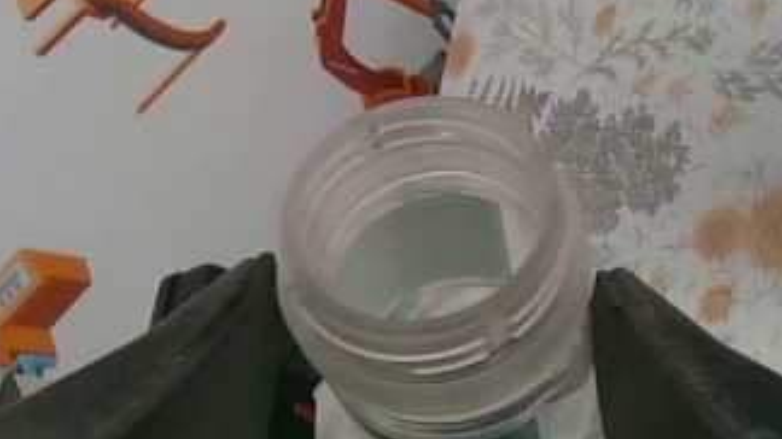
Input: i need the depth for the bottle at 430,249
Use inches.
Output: approx. 6.6 inches
